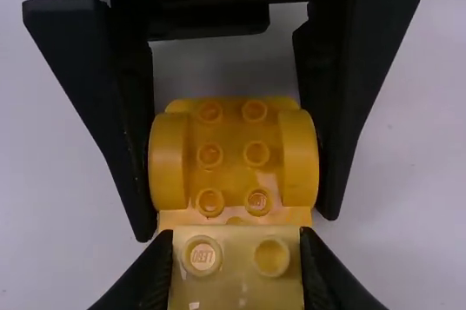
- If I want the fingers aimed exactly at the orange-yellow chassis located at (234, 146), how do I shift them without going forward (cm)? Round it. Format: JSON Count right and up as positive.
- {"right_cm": 0, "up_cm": 2}
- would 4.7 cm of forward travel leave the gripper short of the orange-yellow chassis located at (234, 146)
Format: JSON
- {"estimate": false}
